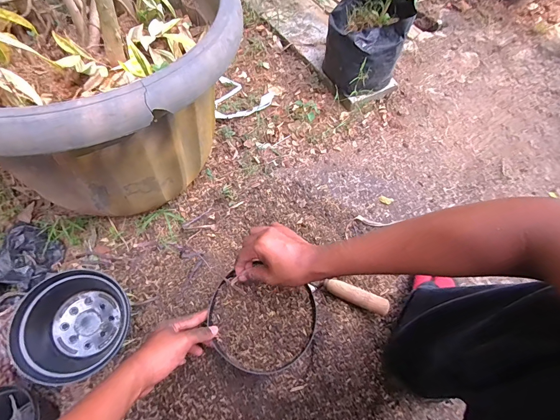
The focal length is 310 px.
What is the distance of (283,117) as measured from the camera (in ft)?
3.359

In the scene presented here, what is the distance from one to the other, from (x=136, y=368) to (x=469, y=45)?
1572 millimetres

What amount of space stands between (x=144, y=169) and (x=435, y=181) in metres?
0.789

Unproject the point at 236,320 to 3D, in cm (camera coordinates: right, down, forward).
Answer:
(-7.3, 17.8, 52.9)

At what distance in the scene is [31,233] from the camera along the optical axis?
0.747 meters

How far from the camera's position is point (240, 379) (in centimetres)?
56.4

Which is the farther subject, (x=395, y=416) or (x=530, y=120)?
(x=530, y=120)

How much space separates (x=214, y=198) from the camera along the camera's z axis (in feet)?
2.818

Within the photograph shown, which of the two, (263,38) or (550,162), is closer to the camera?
(550,162)

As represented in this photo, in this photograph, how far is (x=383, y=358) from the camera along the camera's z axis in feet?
2.276

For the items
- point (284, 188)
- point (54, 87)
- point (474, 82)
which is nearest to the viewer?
point (54, 87)

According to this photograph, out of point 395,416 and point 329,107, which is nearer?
point 395,416

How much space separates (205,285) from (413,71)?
109.6 cm

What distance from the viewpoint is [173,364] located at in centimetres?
44.1

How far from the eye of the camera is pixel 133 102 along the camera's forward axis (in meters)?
0.393

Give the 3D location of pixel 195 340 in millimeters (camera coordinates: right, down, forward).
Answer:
(-124, 190, 473)

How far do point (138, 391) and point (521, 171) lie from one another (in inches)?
43.62

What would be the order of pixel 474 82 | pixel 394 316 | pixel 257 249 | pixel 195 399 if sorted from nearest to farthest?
pixel 257 249 < pixel 195 399 < pixel 394 316 < pixel 474 82

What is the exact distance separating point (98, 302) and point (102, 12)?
0.550 meters

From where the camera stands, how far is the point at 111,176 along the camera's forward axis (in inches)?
22.08

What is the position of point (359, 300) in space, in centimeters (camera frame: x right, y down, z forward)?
(16.0, 18.1, 66.4)

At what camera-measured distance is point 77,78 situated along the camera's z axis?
0.531 metres

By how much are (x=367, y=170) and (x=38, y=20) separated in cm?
83.4
